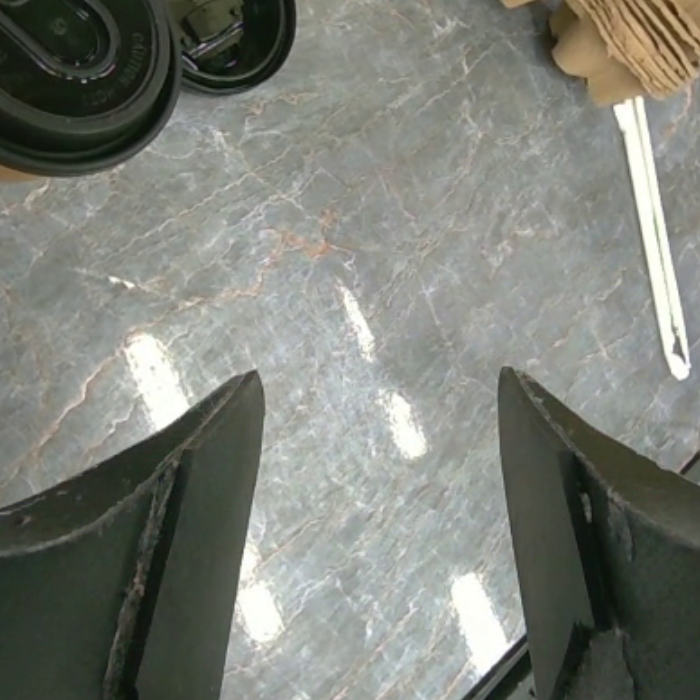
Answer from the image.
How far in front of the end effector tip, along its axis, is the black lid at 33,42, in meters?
Roughly 0.118 m.

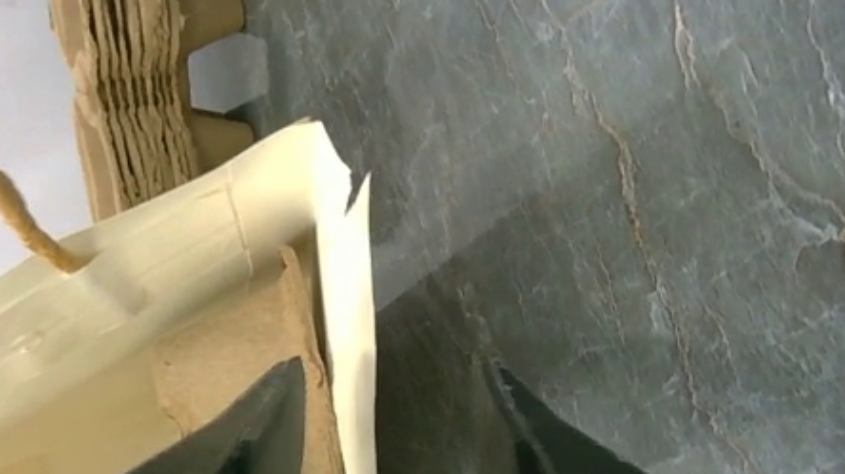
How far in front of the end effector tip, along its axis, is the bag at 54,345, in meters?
Roughly 0.023 m.

